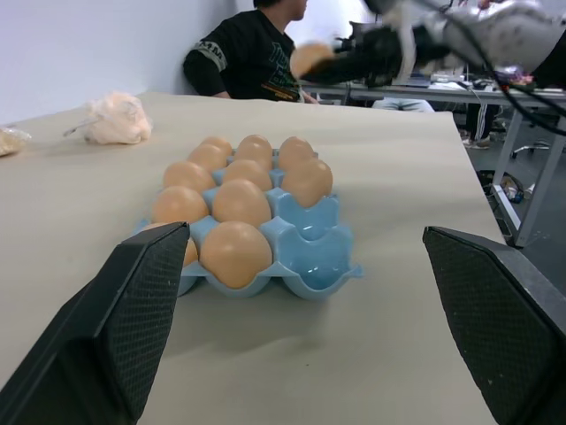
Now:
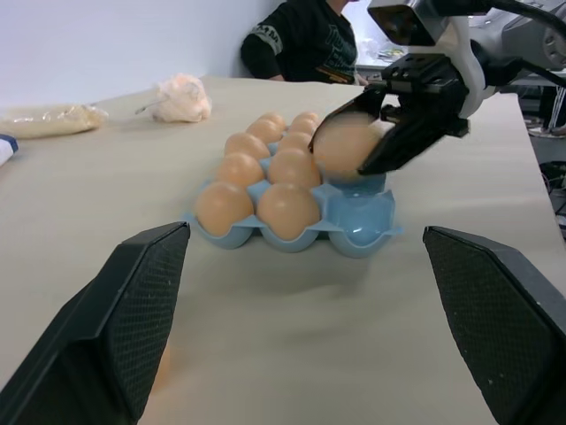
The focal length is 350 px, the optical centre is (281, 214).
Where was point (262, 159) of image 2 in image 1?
[206, 191]
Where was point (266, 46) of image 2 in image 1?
[210, 62]
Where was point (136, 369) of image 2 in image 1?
on the gripper
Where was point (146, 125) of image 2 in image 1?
[76, 148]
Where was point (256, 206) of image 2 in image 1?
[200, 250]
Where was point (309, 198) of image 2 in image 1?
[259, 239]
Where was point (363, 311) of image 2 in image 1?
[326, 367]
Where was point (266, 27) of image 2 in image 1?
[209, 44]
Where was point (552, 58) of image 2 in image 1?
moved
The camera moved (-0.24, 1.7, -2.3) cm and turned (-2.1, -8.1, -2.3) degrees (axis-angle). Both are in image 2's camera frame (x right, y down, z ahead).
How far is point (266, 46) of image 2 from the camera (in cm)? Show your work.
In image 1: (210, 62)
Lens distortion: small
With the camera's turn undone = (210, 62) rotated by (2.1, 8.1, 2.3) degrees = (266, 48)
Disparity in y = 48 - 46 = 2 px, too small to triangulate
Estimated depth ~ 103.5 cm
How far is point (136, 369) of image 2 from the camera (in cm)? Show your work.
In image 1: it moves with the camera, so can't triangulate
Estimated depth ~ 6.7 cm
